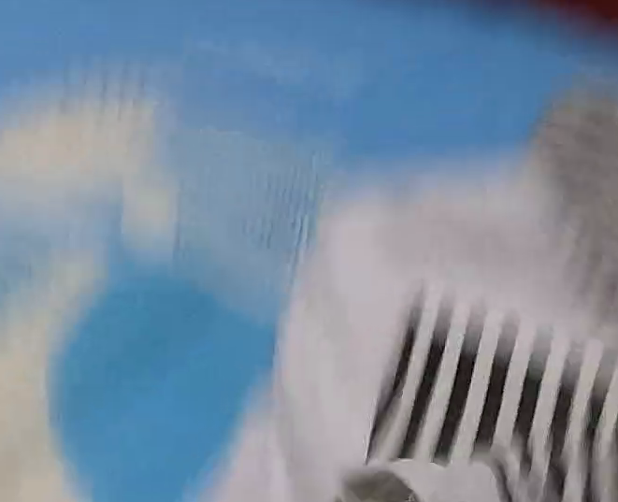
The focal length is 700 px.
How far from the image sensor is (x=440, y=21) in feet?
1.964

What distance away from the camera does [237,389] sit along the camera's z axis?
0.289 metres

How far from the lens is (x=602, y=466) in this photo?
26.5cm

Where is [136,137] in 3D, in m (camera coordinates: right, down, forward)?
(-0.107, -0.071, 0.418)

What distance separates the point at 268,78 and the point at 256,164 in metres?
0.105

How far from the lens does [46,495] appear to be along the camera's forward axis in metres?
0.244

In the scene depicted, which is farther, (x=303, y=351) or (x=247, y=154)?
(x=247, y=154)

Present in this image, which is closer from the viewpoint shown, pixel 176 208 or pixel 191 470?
pixel 191 470

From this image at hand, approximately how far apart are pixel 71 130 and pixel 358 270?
210 mm

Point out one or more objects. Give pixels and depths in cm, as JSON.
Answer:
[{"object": "striped garment", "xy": [547, 380], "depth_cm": 29.6}]

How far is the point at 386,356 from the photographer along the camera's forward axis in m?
0.298

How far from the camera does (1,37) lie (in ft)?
1.671

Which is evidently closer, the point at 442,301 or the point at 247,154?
the point at 442,301

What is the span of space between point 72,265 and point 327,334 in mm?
133

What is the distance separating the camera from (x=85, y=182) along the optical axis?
0.381 metres

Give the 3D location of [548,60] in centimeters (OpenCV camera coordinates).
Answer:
(20.4, -17.4, 57.5)

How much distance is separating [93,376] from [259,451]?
8.0 cm

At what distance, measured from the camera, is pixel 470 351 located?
0.304 meters
